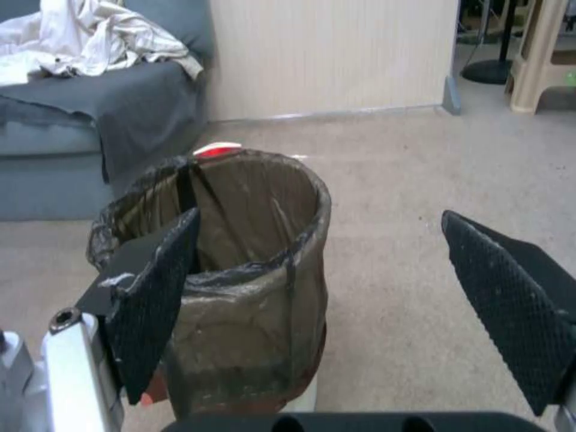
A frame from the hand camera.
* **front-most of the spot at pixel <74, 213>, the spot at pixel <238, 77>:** spot at pixel <74, 213>
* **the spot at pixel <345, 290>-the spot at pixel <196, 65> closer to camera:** spot at pixel <345, 290>
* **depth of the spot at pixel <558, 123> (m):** 1.142
